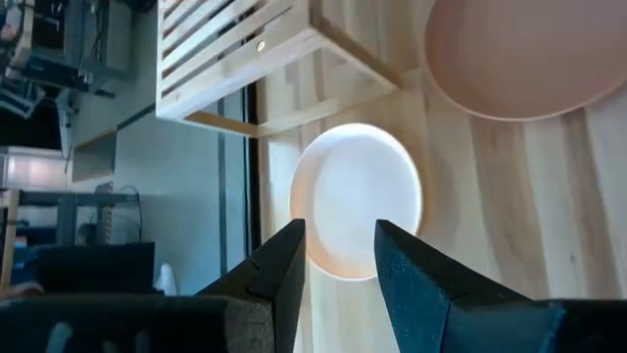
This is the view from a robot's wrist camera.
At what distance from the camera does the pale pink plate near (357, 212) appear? 15.4 inches from the camera.
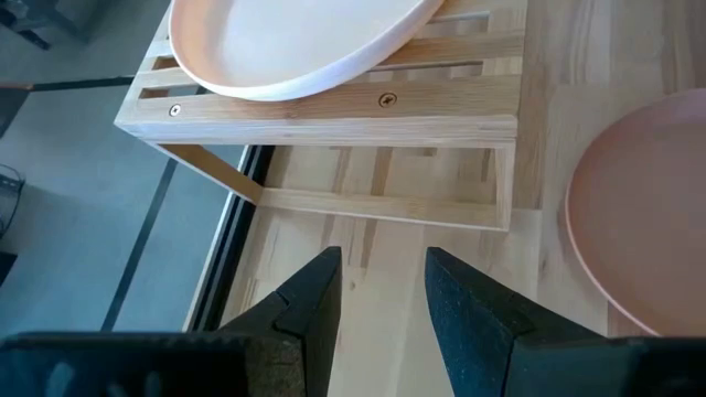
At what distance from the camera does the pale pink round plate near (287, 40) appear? 8.1 inches from the camera.
